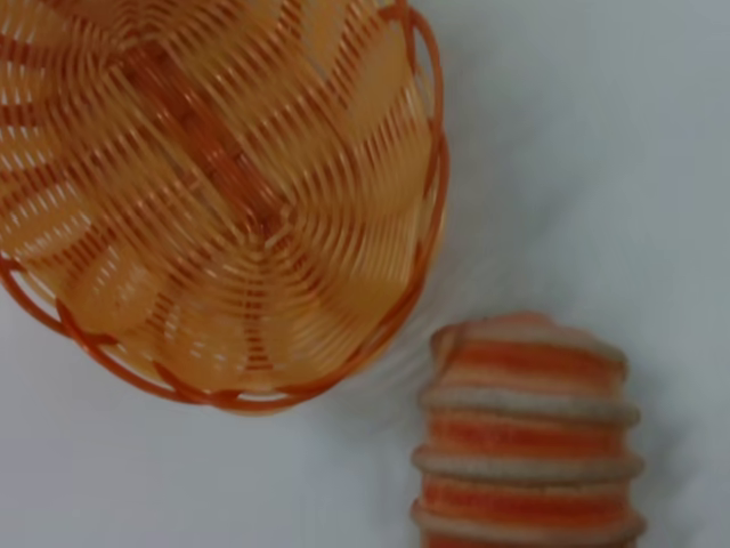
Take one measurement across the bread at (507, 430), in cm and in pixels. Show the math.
Real size ≈ 5.3 cm
Edges: (426, 430), (630, 430)
Apparent size = 630 - 426 = 204 px
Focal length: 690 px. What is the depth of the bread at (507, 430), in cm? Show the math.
Distance from the camera = focal length × real size / apparent size = 690 × 5.3 / 204 = 17.9 cm
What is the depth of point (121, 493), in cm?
21.2
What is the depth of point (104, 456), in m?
0.214
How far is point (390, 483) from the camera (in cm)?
20.7
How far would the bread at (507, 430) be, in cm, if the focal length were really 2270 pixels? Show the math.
Distance from the camera = focal length × real size / apparent size = 2270 × 5.3 / 204 = 59.0 cm
